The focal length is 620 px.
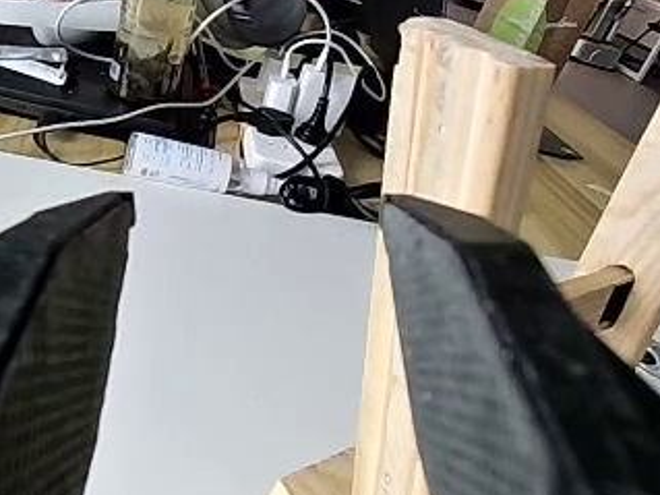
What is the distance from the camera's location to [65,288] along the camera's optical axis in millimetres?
69

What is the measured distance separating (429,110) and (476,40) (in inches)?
0.83

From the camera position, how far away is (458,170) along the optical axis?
16.2 centimetres

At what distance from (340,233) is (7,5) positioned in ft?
1.292

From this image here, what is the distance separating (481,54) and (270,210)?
39.9cm

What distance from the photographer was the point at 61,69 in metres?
0.566

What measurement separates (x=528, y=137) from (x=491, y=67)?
2.0 cm

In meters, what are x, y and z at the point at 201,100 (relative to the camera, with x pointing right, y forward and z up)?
(-0.132, 0.625, 0.152)

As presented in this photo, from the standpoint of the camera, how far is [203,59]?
65.0 centimetres

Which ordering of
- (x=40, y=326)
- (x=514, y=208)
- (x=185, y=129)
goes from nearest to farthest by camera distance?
(x=40, y=326) → (x=514, y=208) → (x=185, y=129)

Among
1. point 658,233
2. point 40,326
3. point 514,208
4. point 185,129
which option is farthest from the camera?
point 185,129

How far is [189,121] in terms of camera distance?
597 mm

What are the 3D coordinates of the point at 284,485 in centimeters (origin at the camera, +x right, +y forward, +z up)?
(-2.1, 28.9, -10.5)

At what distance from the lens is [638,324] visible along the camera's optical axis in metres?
0.274

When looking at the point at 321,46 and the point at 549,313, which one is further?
the point at 321,46

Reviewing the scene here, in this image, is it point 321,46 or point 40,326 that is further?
point 321,46

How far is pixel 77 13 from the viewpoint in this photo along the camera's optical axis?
23.07 inches

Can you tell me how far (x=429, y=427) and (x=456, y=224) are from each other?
0.084ft

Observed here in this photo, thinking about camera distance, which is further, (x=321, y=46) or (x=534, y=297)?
(x=321, y=46)

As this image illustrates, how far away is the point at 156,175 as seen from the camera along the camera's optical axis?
1.639 ft

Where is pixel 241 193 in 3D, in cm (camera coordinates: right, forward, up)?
(-7.8, 53.8, 4.8)

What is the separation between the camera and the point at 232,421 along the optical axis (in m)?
0.339

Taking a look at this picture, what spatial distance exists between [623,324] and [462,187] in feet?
0.500
